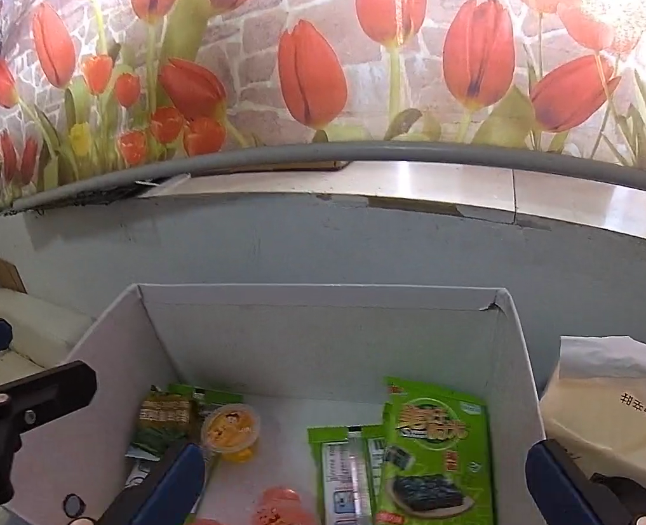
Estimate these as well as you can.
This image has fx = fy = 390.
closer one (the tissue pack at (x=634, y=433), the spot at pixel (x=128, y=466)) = The tissue pack at (x=634, y=433).
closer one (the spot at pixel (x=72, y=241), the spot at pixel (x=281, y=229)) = The spot at pixel (x=281, y=229).
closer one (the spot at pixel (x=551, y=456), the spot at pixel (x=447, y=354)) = The spot at pixel (x=551, y=456).
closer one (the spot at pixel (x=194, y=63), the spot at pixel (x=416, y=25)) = The spot at pixel (x=416, y=25).
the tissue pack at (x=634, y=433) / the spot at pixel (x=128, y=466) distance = 36.8 centimeters.
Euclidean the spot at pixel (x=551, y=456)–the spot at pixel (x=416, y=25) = 31.2 centimeters.
